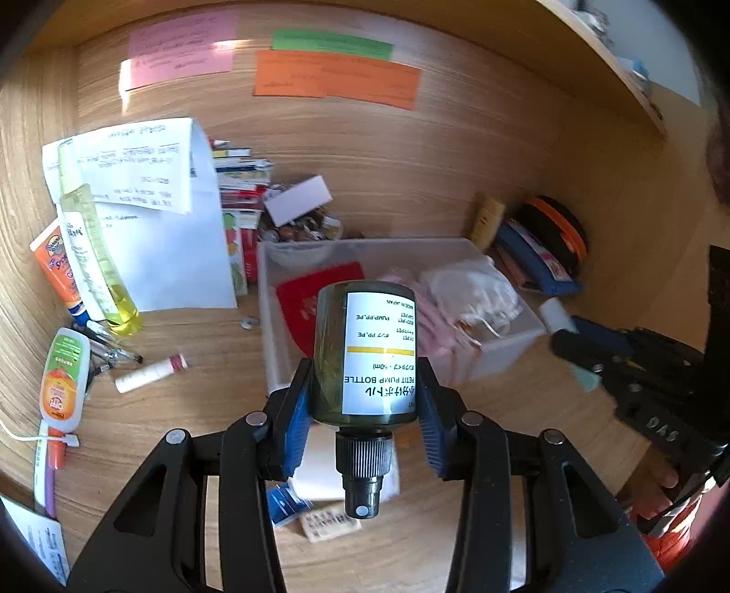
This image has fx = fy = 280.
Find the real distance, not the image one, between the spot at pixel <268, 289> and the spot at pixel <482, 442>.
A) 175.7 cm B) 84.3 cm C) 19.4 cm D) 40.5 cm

C

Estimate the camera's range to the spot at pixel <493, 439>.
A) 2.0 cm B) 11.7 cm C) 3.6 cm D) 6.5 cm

D

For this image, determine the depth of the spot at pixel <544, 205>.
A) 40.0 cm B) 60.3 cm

A

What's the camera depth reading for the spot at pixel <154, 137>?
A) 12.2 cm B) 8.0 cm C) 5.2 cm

A

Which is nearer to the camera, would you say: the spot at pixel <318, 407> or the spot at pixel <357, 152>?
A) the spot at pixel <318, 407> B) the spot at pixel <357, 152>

A

